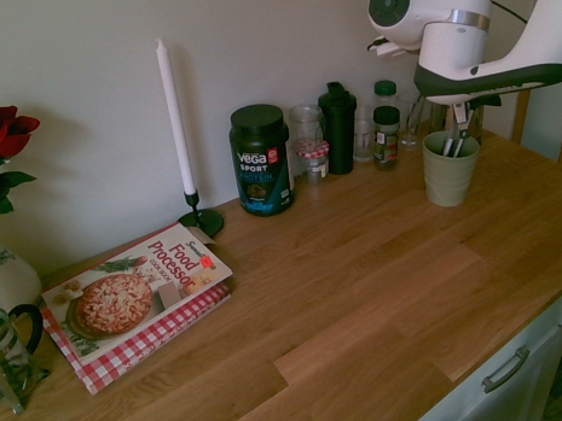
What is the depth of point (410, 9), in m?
0.686
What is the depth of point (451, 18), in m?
0.691
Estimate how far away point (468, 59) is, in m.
0.696
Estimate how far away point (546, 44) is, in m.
0.540
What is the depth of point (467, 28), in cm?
69.0
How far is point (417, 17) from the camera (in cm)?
69.4
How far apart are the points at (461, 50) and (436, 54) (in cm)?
3.5
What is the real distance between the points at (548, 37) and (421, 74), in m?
0.218
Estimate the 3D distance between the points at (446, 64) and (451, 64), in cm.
0.7
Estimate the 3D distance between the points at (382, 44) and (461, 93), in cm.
25.4
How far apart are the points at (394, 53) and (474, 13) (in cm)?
24.6
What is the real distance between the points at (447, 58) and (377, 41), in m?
0.212
